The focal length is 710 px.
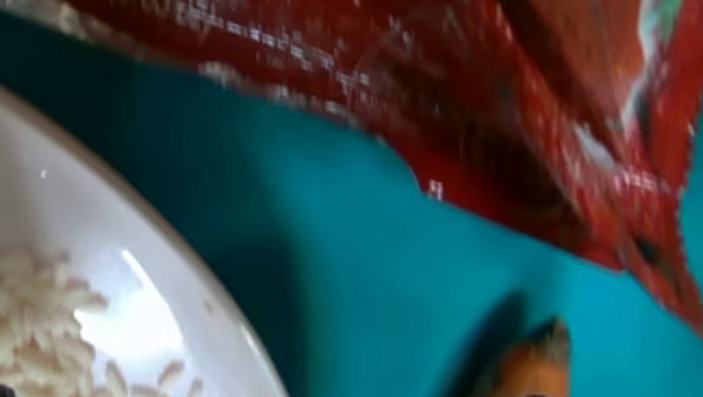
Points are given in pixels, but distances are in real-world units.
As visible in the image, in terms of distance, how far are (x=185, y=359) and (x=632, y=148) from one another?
0.223 feet

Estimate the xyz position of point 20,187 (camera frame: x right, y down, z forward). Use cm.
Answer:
(-4.4, -0.1, 8.9)

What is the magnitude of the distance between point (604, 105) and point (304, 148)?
41 millimetres

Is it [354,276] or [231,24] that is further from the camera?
[354,276]

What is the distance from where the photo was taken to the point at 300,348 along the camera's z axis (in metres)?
0.12

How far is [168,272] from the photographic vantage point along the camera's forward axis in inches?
3.83

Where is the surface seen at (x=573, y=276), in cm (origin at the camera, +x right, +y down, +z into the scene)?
(3.6, 1.3, 12.1)

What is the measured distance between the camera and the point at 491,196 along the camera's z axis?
0.10m

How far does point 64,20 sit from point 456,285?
0.239 ft

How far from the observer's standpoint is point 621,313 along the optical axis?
126mm

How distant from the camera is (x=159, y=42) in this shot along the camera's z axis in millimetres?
85

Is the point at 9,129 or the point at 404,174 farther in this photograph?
the point at 404,174

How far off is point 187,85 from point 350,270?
0.04 m

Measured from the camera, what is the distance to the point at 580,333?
126 mm

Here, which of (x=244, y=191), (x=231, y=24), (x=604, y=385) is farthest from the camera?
(x=604, y=385)

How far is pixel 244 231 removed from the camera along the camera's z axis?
0.11 meters

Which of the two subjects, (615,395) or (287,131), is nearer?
(287,131)

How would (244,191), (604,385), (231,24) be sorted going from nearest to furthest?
1. (231,24)
2. (244,191)
3. (604,385)

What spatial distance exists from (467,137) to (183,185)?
4.2cm

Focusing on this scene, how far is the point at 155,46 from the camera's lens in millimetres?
85

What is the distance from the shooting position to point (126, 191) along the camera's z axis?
9.2 cm

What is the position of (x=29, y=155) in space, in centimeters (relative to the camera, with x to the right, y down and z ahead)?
(-4.2, -0.6, 8.6)

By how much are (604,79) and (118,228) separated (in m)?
0.06
